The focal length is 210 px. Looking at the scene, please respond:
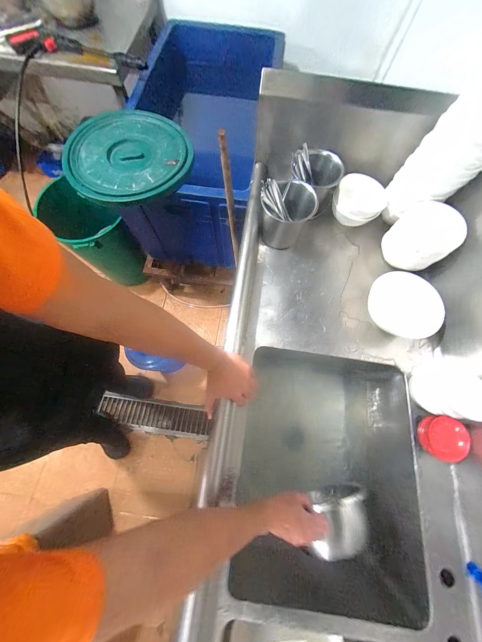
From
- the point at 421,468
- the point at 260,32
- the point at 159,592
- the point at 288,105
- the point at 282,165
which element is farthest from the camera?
the point at 260,32

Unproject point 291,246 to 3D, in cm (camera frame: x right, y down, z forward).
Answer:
(15.7, -23.1, 64.7)

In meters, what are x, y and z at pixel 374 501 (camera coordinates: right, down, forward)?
(0.351, 0.474, 0.550)

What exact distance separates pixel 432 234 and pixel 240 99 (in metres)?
1.266

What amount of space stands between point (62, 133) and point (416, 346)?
2596mm

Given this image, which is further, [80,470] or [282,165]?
[80,470]

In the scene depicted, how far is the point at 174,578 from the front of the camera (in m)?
0.263

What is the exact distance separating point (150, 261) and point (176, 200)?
0.485 meters

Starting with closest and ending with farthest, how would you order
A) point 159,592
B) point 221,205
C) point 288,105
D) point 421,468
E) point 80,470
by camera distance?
1. point 159,592
2. point 421,468
3. point 288,105
4. point 221,205
5. point 80,470

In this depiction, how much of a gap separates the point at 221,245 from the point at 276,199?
0.425 meters

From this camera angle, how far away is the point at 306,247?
0.653m

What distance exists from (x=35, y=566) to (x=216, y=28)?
5.352 ft

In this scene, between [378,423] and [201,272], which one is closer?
[378,423]

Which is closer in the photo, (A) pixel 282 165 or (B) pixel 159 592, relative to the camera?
(B) pixel 159 592

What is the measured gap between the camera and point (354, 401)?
68.8cm

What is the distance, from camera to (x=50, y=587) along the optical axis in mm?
182

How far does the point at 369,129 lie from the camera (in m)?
0.572

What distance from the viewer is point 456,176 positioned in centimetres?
48.3

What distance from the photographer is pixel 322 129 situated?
1.887 ft

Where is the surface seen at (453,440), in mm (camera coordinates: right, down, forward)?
(460, 258, 451)

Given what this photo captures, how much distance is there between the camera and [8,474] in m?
1.008

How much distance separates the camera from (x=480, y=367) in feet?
1.609

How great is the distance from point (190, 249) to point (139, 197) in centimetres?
36.9
